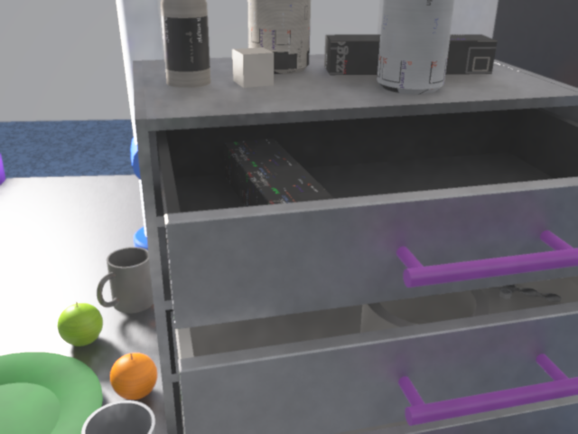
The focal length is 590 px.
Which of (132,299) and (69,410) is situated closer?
(69,410)

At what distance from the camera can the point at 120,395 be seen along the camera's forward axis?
0.773m

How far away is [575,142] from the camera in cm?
54.6

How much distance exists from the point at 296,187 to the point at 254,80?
0.496 ft

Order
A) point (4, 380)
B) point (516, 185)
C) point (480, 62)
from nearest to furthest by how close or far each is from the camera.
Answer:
point (516, 185), point (480, 62), point (4, 380)

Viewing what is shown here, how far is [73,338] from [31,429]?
15.3 centimetres

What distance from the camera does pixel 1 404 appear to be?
2.544 feet

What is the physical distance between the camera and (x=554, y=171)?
0.579 metres

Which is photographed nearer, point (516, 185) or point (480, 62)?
point (516, 185)

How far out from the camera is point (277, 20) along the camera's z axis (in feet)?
1.923

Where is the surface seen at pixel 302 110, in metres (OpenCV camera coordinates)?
(0.012, -0.088, 0.490)

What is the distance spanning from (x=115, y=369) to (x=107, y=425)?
12.8cm

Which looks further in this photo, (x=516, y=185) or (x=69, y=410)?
(x=69, y=410)

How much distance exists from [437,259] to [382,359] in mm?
73

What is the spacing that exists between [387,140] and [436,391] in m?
0.288

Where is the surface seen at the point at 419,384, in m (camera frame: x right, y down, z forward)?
(0.087, 0.112, 0.392)

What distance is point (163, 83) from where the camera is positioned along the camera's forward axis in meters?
0.571

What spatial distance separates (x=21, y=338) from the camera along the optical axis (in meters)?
0.908

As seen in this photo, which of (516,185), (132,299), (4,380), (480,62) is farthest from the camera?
(132,299)

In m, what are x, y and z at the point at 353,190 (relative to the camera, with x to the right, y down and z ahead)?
(0.060, -0.025, 0.548)

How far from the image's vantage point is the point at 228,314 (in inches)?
14.12

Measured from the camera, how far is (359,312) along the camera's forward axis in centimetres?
51.8

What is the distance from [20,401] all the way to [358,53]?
62.1 cm
